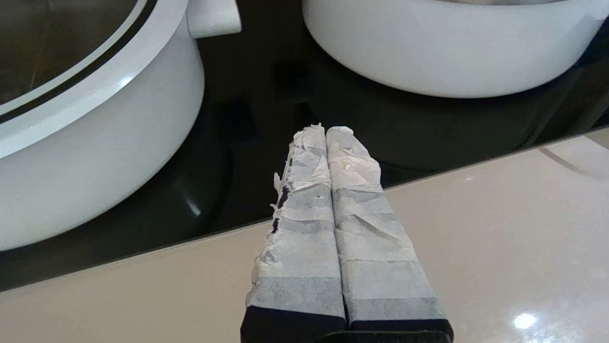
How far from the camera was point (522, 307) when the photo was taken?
266 mm

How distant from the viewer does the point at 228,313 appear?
0.871ft

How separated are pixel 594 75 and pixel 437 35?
0.673 feet

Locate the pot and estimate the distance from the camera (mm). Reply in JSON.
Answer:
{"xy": [447, 45], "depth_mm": 330}

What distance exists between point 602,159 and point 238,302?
328 millimetres

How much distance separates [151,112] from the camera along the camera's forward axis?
0.919 feet

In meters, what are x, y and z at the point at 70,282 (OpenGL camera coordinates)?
(-0.170, -0.081, -0.278)

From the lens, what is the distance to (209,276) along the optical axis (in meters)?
0.281

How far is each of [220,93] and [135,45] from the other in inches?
5.60

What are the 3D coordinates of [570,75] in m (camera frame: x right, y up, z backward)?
(0.275, 0.100, -0.405)

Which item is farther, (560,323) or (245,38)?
(245,38)

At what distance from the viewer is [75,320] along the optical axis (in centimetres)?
26.2

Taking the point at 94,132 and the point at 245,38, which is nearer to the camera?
the point at 94,132

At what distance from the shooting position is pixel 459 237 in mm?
297

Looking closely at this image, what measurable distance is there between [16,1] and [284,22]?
0.275 m

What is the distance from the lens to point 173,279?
280mm

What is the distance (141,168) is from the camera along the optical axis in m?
0.296
